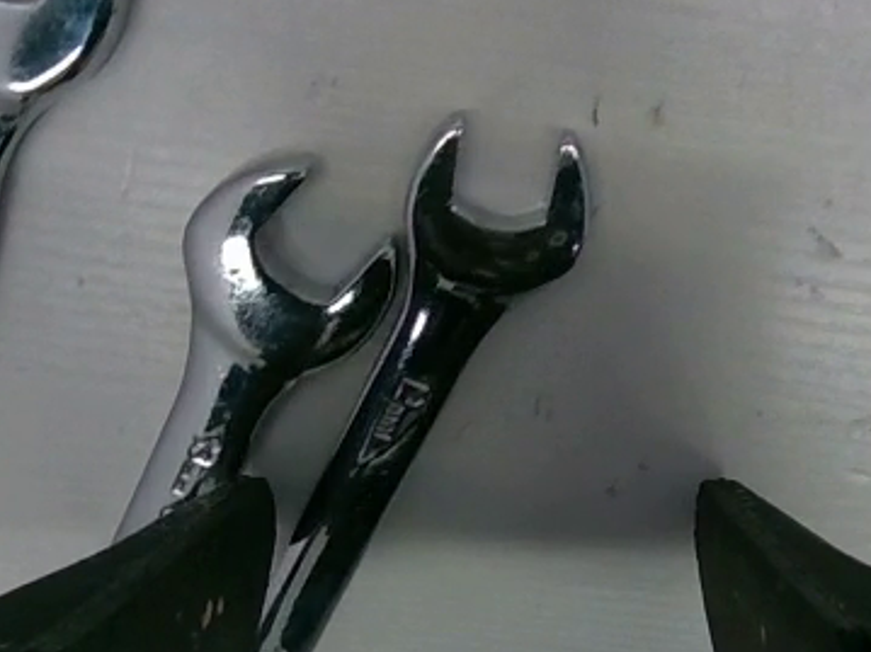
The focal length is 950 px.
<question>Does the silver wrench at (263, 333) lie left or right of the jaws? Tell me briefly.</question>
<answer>For the silver wrench at (263, 333), it's left.</answer>
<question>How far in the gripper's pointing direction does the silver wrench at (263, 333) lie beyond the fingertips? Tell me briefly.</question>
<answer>Approximately 1.1 cm.</answer>
